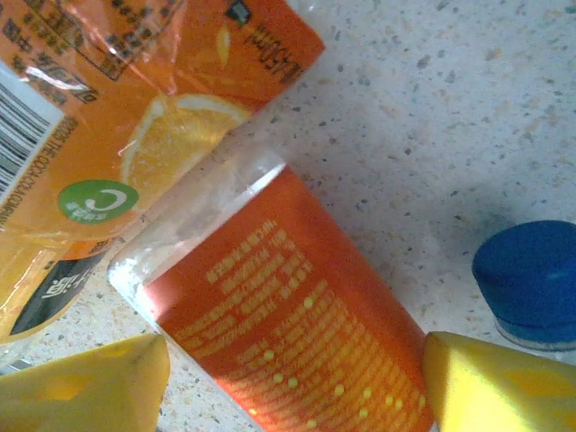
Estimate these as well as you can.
1. Estimate the distance that separates the orange-red bottle at pixel column 297, row 333 and the blue cap at pixel column 529, row 279.
6.3 centimeters
2. What depth does the camera see the orange-red bottle at pixel column 297, row 333 at?
7.3 centimeters
3. Tell me: the surface at column 52, row 91 or the blue cap at pixel column 529, row 279, which is nearer the camera?
The surface at column 52, row 91
4. depth of the surface at column 504, row 392
6.1 centimeters
